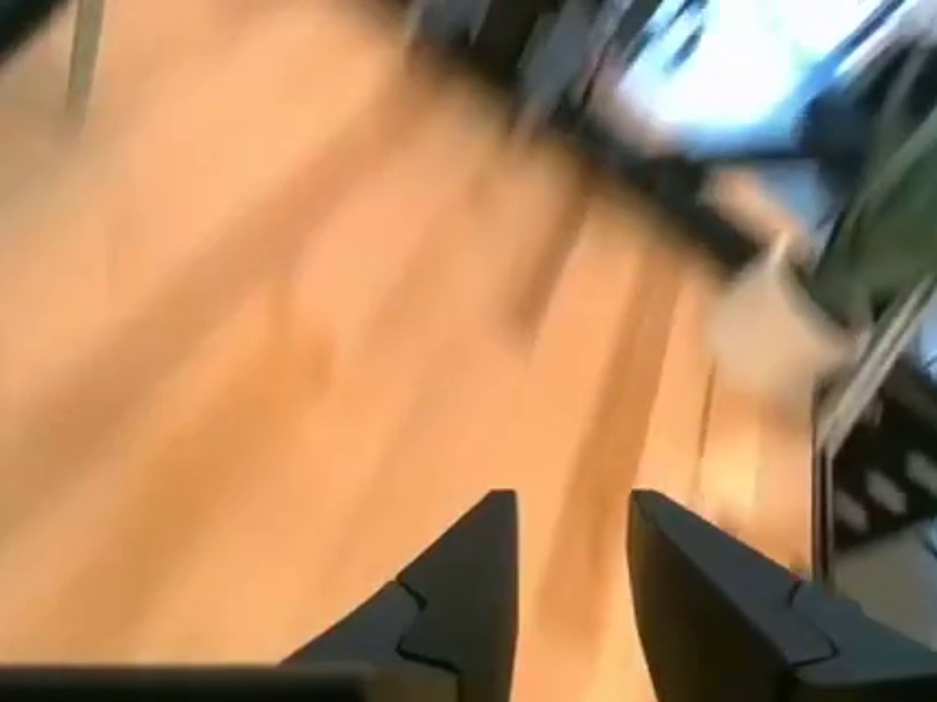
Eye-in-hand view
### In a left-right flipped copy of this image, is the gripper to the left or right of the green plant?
Right.

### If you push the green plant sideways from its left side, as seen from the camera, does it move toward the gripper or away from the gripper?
Away from the gripper.

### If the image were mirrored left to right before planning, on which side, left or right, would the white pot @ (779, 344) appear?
Left.

